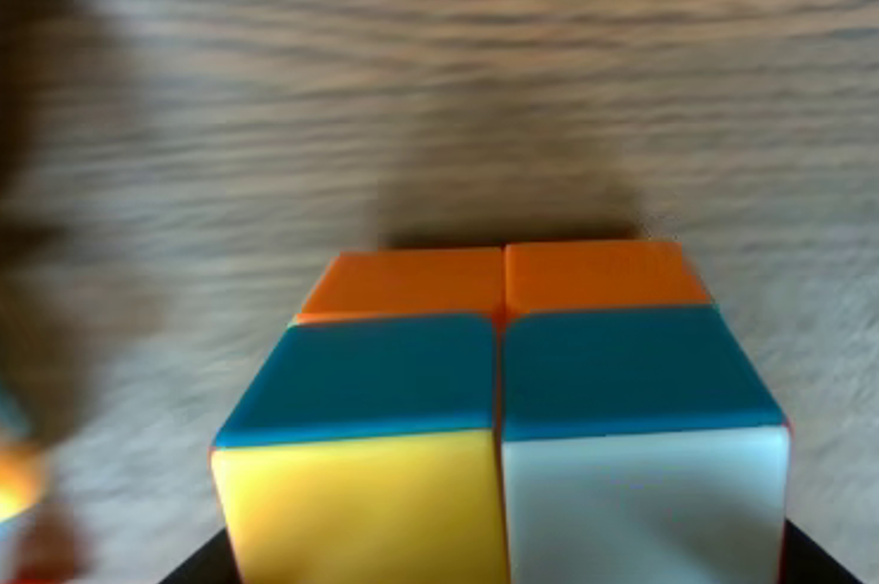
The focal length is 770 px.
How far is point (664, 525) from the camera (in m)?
0.072
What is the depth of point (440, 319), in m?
0.090
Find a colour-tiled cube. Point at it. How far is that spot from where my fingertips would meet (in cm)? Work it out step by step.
Where the fingertips would meet: at (521, 527), depth: about 9.5 cm
Colour-tiled cube: at (352, 447), depth: about 6.9 cm
Forward = object depth - fingertip depth = 6.9 - 9.5 = -2.6 cm
Right of the fingertips: about -1.5 cm
Down from the fingertips: about -1.7 cm
Total distance = sqrt(forward^2 + right^2 + down^2) = sqrt((-2.6)^2 + (-1.5)^2 + (-1.7)^2) = 3.4 cm
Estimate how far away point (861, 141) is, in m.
0.112
